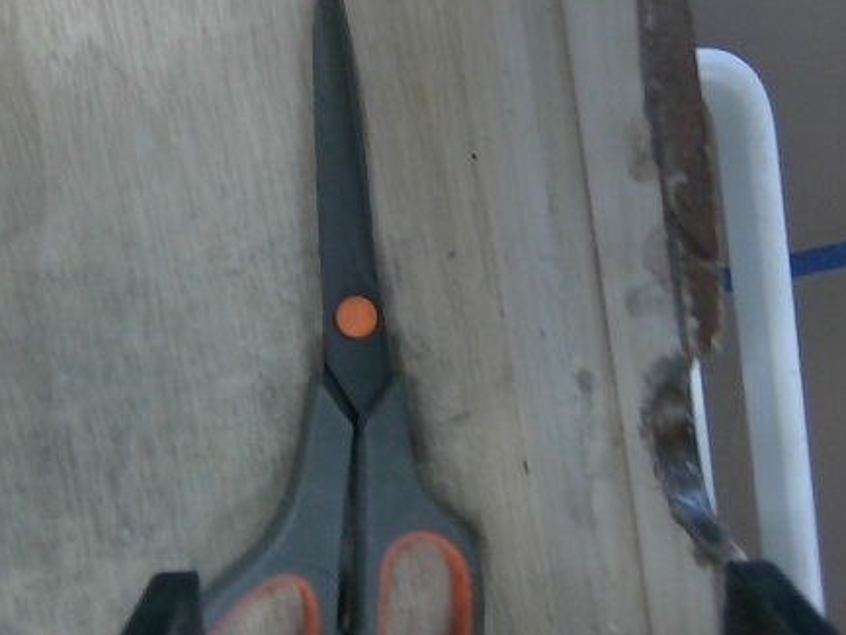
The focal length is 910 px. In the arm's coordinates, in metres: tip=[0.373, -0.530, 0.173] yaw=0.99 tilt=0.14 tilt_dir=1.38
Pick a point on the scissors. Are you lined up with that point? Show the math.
Scissors: at (315, 620)
Spot straight below the gripper: (410, 486)
Gap right in the image: about -0.024 m
Gap up in the image: about -0.031 m
Image right, in the arm's axes = (cos(yaw), sin(yaw)) = (cos(0.99), sin(0.99)) = (0.549, 0.836)
Image up, in the arm's axes = (-sin(yaw), cos(yaw)) = (-0.836, 0.549)
Move = gap right * image right + gap up * image up = -0.024 * (0.549, 0.836) + (-0.031) * (-0.836, 0.549) = (0.013, -0.037) m
New position = tip + move = (0.373, -0.530) + (0.013, -0.037) = (0.386, -0.567) m
Distance to move = sqrt(0.013^2 + (-0.037)^2) = 0.039 m
Lined up (within 0.02 m)? 0.039 >= 0.02, so no
